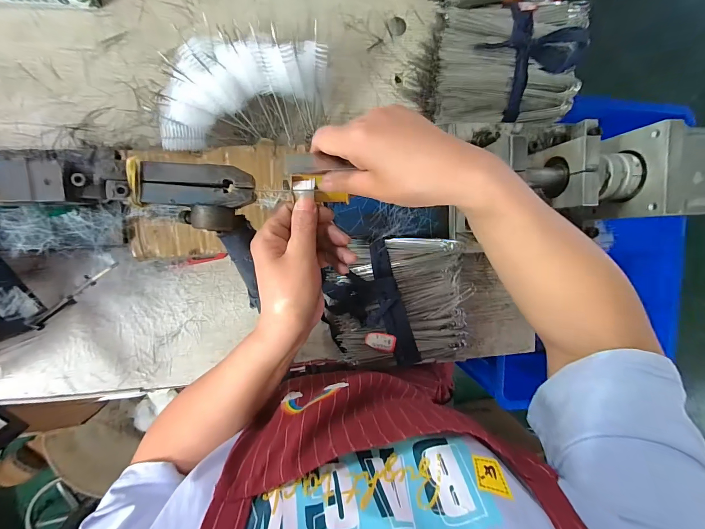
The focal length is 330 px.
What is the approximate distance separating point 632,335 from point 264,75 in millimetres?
401

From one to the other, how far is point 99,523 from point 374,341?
11.14 inches

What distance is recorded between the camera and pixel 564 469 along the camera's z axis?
0.23 m

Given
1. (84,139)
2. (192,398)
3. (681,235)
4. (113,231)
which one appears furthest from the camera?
(681,235)

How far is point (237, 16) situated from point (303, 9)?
0.267 ft

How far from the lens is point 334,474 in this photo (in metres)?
0.22

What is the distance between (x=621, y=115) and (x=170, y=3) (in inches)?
34.93

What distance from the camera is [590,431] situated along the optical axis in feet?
0.73

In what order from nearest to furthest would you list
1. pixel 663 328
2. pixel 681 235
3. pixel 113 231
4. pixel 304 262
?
pixel 304 262 → pixel 113 231 → pixel 681 235 → pixel 663 328

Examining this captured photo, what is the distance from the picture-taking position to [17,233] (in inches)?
13.18

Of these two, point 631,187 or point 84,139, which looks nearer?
point 631,187

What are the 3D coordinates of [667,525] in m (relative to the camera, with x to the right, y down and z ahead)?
(0.173, 0.143, 0.179)

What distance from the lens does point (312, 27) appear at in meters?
0.40

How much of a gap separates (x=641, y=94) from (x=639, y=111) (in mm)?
563

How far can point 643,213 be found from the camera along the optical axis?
0.31m

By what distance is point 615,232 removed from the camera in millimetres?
758

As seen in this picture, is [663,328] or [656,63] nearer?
[663,328]

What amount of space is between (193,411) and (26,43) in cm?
45.5

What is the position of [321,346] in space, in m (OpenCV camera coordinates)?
(-0.043, 0.112, 0.444)

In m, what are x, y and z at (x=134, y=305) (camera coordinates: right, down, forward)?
(-0.270, 0.051, 0.403)

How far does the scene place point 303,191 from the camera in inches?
11.31

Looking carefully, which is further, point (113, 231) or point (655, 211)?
point (113, 231)

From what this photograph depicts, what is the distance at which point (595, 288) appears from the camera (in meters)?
0.25
